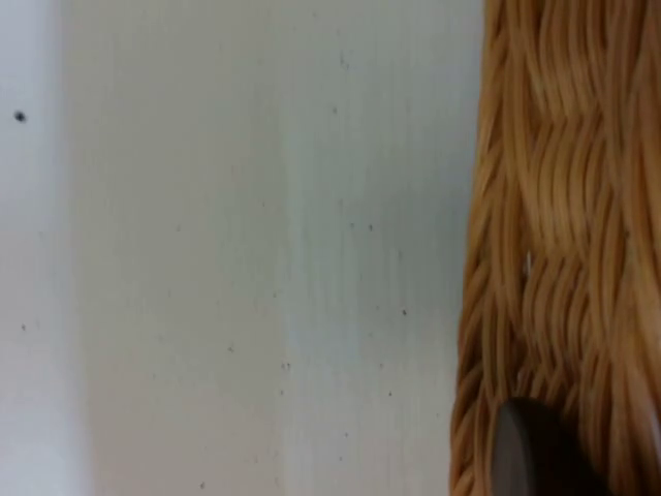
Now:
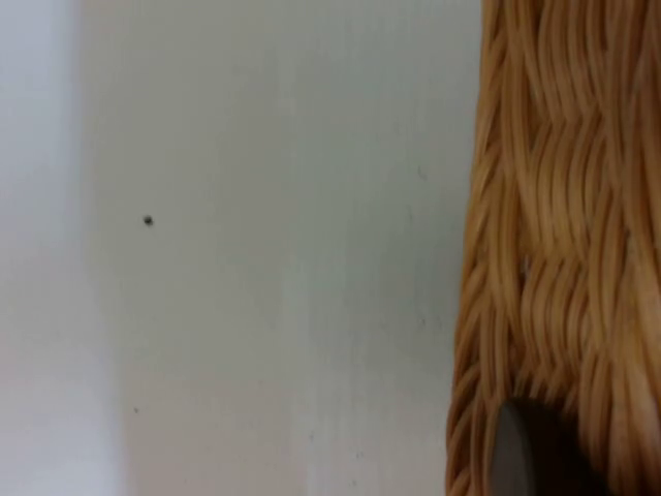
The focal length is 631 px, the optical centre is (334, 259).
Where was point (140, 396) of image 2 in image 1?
[25, 311]
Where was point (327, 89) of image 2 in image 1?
out of view
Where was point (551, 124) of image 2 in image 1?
moved
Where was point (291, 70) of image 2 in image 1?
out of view
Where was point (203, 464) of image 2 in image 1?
[108, 381]
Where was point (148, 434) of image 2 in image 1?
[39, 352]
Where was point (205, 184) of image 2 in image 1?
[79, 66]
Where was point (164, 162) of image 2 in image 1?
[26, 40]
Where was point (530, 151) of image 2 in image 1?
moved
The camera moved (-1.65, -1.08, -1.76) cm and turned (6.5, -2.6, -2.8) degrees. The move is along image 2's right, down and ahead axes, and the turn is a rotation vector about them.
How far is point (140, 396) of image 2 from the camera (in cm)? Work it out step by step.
Same point in image 1: (25, 311)
Lens distortion: small
With the camera's turn undone = (25, 311) rotated by (-6.5, 2.6, 2.8) degrees = (52, 368)
Parallax in x = 52 − 140 = -88 px
Pixels from centre = 52 − 334 = -282 px
Depth = (focal length × move right − pixels from centre × move ahead) ÷ parallax = (631 × (-1.65) − (-282) × (-1.76)) ÷ (-88) = (-1041.15 − 496.32) ÷ (-88) = -1537.47 ÷ (-88) = 17.5 cm
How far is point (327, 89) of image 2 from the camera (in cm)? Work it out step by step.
Same point in image 1: out of view, so can't triangulate
Depth by eye ≈ 20.0 cm
